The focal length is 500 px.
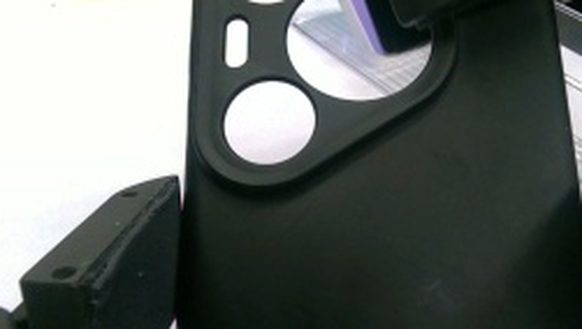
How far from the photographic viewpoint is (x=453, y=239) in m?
0.083

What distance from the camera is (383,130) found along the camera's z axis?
0.088 metres

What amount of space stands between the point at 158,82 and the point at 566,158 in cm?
27.5

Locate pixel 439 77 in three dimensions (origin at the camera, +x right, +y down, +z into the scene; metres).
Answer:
(0.027, -0.016, 0.091)

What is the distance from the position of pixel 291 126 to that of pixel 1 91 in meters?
0.163

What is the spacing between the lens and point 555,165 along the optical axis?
85mm

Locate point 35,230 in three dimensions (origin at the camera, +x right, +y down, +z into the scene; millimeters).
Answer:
(-109, 29, 221)

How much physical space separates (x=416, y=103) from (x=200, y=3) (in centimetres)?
4.4

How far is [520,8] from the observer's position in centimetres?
9.6

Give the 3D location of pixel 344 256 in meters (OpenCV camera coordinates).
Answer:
(0.009, 0.016, 0.084)

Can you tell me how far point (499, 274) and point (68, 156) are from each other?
0.232 metres

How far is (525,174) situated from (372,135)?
28mm

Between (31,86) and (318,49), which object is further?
(318,49)

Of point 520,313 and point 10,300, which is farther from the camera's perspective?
point 10,300

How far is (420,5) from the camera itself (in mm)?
100

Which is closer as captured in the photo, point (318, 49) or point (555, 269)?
point (555, 269)

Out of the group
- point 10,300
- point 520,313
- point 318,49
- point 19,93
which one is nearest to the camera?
point 520,313

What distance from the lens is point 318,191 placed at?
86 millimetres

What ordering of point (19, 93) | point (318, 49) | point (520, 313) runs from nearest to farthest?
point (520, 313) → point (19, 93) → point (318, 49)

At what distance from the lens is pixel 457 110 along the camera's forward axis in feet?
0.291

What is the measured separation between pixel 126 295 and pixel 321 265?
3.1cm

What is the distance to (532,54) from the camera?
93 millimetres

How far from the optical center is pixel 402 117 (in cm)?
8.8
